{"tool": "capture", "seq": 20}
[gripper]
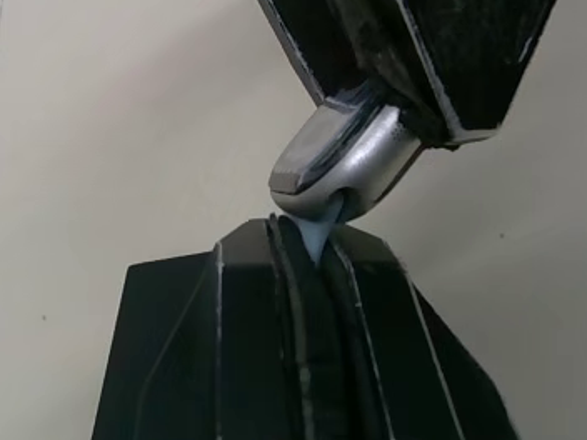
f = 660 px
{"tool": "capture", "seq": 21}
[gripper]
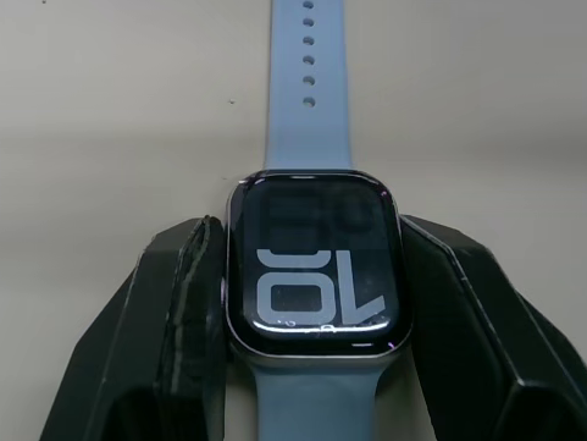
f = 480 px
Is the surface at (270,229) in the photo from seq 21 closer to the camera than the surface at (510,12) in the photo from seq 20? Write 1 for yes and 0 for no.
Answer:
0
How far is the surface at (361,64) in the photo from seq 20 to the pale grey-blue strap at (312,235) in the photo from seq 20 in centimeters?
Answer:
2.1 cm
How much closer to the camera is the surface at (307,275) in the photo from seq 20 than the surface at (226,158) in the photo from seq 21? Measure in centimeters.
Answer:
4.4 cm
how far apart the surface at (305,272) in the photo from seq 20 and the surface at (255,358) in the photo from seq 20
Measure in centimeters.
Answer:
1.4 cm
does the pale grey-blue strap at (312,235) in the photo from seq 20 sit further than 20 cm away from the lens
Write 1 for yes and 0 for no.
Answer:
0
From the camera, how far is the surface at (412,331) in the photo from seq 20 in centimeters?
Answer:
6.7 cm
